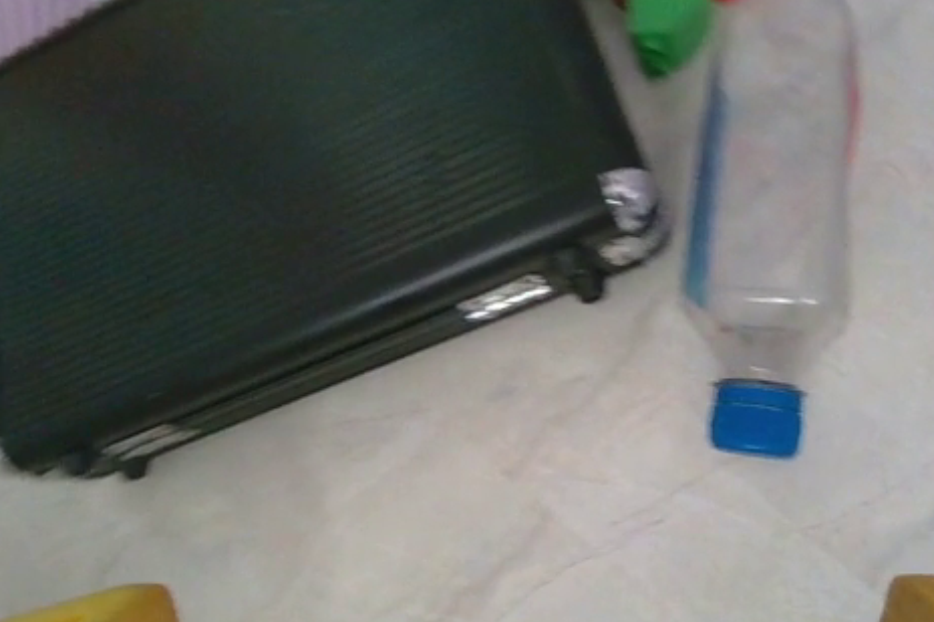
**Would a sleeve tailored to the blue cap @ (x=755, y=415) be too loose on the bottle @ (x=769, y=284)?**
no

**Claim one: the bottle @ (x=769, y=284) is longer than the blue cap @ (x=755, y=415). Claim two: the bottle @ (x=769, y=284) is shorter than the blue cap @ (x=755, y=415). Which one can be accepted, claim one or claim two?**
claim one

